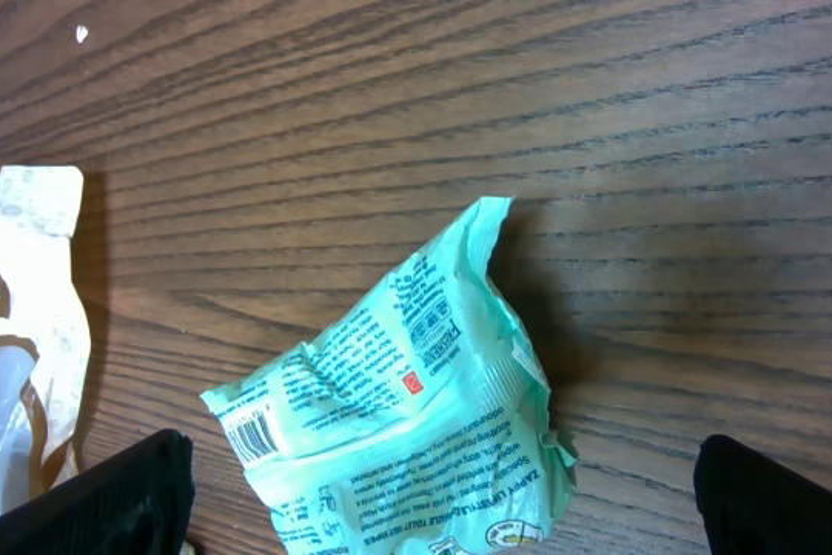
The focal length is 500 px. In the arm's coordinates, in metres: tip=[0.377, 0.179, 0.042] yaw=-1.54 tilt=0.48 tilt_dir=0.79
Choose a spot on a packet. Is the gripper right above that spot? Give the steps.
Packet: pixel (399, 401)
Going straight down, the gripper lands at: (478, 430)
Offset right in the image ~ -0.022 m
Offset up in the image ~ 0.002 m
Image right, in the arm's axes = (cos(yaw), sin(yaw)) = (cos(-1.54), sin(-1.54)) = (0.031, -1.000)
Image up, in the arm's axes = (-sin(yaw), cos(yaw)) = (1.000, 0.031)
Move = offset right * image right + offset up * image up = -0.022 * (0.031, -1.000) + 0.002 * (1.000, 0.031) = (0.001, 0.022) m
New position = tip + move = (0.377, 0.179) + (0.001, 0.022) = (0.378, 0.201) m
Distance to move = sqrt(0.001**2 + 0.022**2) = 0.022 m
Lined up (within 0.02 m)? 0.022 >= 0.02, so no
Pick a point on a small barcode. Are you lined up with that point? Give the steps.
Small barcode: pixel (248, 437)
Going straight down, the gripper lands at: (478, 430)
Offset right in the image ~ -0.070 m
Offset up in the image ~ -0.015 m
Image right, in the arm's axes = (cos(yaw), sin(yaw)) = (cos(-1.54), sin(-1.54)) = (0.031, -1.000)
Image up, in the arm's axes = (-sin(yaw), cos(yaw)) = (1.000, 0.031)
Move = offset right * image right + offset up * image up = -0.070 * (0.031, -1.000) + (-0.015) * (1.000, 0.031) = (-0.017, 0.070) m
New position = tip + move = (0.377, 0.179) + (-0.017, 0.070) = (0.360, 0.249) m
Distance to move = sqrt((-0.017)**2 + 0.070**2) = 0.072 m
Lined up (within 0.02 m)? 0.072 >= 0.02, so no
